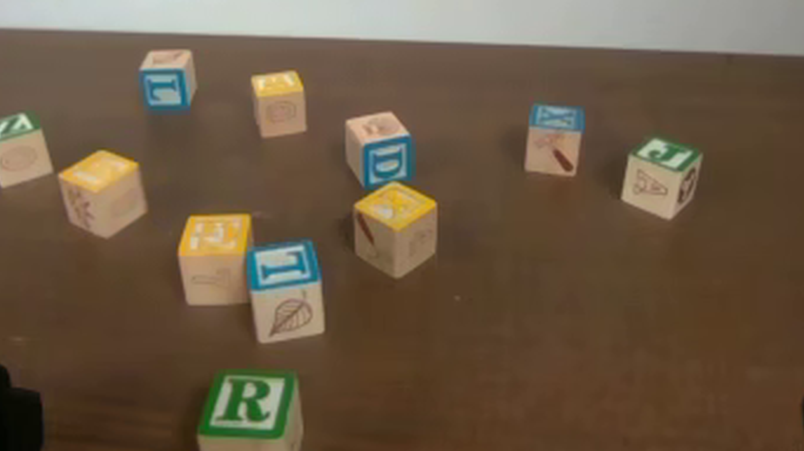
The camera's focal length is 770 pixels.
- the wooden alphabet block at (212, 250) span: 1.6 in.
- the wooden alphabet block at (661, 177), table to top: 1.3 in.
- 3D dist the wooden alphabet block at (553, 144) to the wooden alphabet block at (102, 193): 9.9 in.
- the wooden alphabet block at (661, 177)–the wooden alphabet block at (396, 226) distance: 6.0 in.
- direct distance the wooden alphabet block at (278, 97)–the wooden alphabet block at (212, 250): 6.2 in.
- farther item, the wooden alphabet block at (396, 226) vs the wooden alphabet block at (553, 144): The wooden alphabet block at (553, 144).
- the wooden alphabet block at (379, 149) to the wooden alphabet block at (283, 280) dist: 5.0 in.
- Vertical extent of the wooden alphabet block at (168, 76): 1.2 in.
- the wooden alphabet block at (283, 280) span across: 1.2 in.
